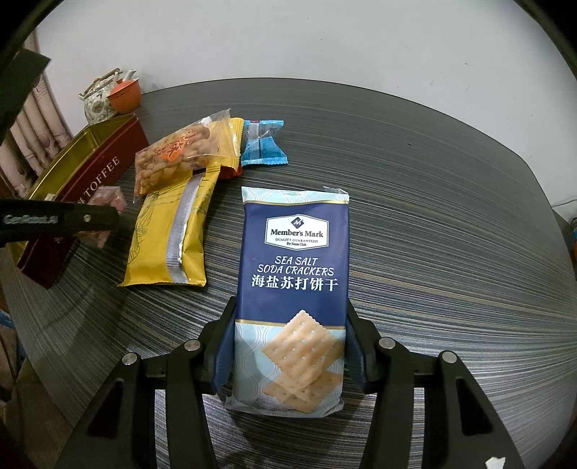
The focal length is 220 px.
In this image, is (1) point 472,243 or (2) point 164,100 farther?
(2) point 164,100

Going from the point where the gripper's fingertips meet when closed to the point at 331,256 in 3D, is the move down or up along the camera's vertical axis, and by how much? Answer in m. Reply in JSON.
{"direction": "up", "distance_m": 0.032}

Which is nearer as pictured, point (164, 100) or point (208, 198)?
point (208, 198)

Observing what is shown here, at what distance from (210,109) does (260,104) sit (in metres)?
0.078

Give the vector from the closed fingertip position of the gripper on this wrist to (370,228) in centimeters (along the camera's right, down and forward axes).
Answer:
(6.1, -4.9, 2.5)

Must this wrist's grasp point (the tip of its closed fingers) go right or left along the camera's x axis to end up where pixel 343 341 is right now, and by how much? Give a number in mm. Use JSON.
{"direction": "right", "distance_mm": 24}

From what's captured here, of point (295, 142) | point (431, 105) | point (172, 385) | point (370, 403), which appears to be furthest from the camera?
point (431, 105)

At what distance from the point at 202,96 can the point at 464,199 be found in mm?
435

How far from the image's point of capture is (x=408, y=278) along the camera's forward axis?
0.435 ft

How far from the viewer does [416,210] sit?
164mm

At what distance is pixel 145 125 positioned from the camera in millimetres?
278

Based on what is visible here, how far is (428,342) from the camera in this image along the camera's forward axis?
109 millimetres

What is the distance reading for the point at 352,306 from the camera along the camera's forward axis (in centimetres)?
10.1

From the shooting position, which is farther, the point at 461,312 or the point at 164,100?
the point at 164,100

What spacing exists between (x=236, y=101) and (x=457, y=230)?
1.108 feet

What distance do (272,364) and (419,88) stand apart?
477 mm

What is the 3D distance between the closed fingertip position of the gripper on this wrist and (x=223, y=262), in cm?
5.1

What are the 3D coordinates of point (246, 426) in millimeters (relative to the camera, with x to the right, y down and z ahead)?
(-21, 97, 89)

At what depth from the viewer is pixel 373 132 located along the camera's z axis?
0.230 metres

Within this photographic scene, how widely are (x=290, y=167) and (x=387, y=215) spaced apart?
0.094 metres

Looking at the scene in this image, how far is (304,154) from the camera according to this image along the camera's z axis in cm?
20.2

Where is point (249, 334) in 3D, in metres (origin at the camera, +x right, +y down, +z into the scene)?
(-0.016, 0.039, 0.090)

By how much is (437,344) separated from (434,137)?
27.7 cm

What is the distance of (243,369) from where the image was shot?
8.6 centimetres

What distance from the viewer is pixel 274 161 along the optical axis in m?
0.190

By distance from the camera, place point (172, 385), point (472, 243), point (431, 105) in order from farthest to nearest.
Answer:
1. point (431, 105)
2. point (472, 243)
3. point (172, 385)

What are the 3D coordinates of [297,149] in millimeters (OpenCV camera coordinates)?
(11, -96, 207)
